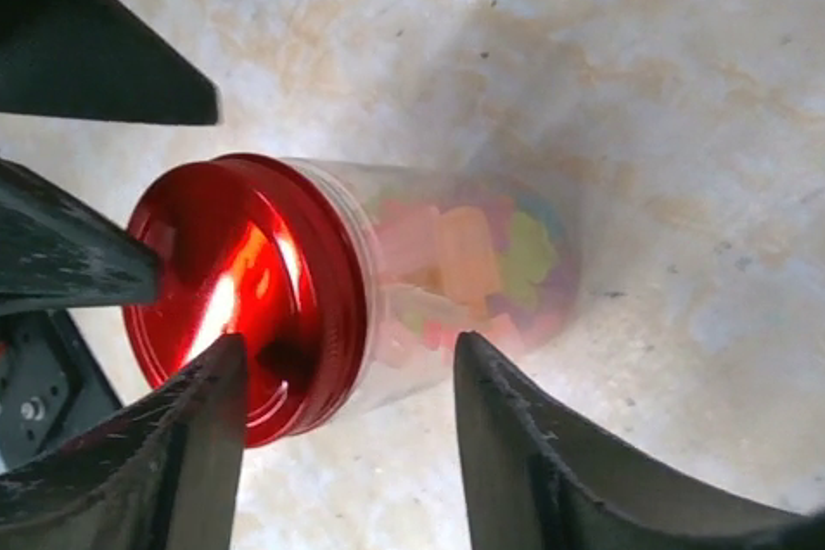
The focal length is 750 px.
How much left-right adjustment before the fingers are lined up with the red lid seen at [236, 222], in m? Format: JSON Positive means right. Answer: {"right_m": -0.024}
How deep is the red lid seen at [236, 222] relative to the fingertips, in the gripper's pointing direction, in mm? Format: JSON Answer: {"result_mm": 21}
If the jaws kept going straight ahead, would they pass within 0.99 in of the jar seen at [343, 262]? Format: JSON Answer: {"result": true}
